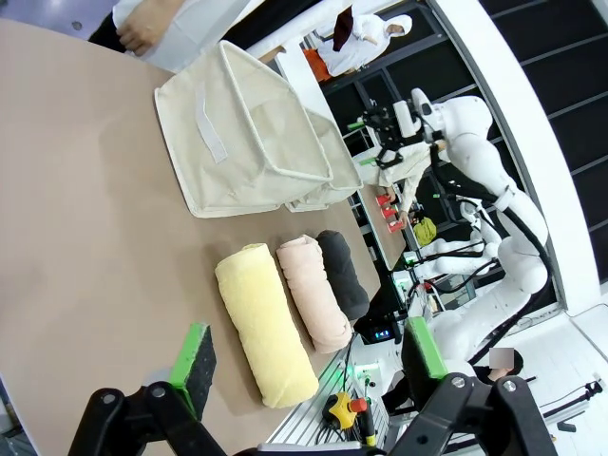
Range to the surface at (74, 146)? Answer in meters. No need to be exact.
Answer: That's 0.31 m.
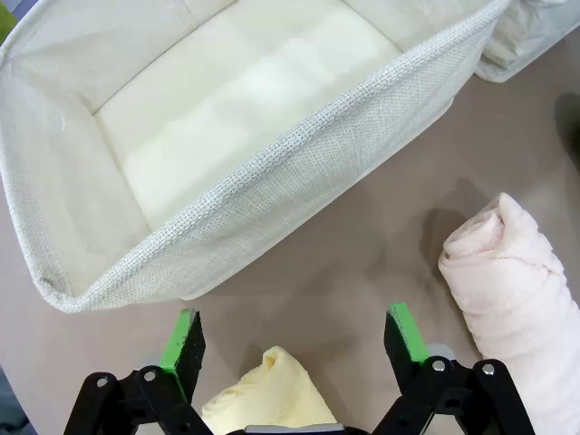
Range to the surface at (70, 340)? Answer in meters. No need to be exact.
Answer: That's 0.26 m.
